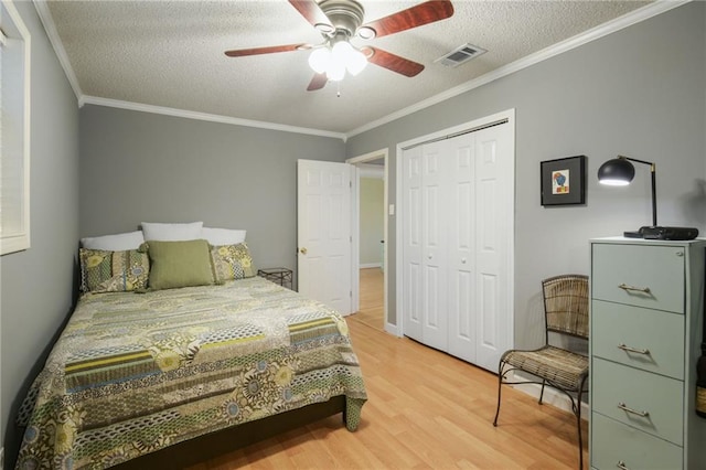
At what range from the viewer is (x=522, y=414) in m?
2.33

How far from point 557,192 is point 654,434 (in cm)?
145

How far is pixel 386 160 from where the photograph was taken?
4.03 meters

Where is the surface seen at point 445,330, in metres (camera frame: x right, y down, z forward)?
(0.88, 0.91, 3.36)

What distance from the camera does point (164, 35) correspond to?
2.24 metres

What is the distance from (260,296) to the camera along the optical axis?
2.68 meters

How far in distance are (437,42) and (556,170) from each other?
1.18 meters

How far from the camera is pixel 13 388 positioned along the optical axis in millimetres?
1546

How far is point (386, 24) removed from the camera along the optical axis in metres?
1.62

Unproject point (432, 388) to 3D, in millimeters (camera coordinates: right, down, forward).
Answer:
(610, 1174, 2686)

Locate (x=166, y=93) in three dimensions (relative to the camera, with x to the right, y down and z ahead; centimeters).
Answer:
(-172, -131, 324)

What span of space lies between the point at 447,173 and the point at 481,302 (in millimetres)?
1198

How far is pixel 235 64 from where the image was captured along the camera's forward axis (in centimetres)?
263

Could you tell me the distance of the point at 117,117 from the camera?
3508 mm

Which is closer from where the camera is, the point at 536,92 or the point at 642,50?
the point at 642,50

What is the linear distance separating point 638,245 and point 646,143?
78cm

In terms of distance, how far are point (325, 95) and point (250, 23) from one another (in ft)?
4.04

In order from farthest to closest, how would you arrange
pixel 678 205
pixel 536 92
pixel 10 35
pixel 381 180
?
pixel 381 180
pixel 536 92
pixel 678 205
pixel 10 35

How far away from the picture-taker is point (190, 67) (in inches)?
106

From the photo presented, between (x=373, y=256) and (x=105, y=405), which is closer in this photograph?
(x=105, y=405)

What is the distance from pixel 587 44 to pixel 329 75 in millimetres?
1723

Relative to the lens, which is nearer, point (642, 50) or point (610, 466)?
point (610, 466)

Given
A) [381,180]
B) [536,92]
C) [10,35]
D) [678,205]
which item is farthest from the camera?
[381,180]
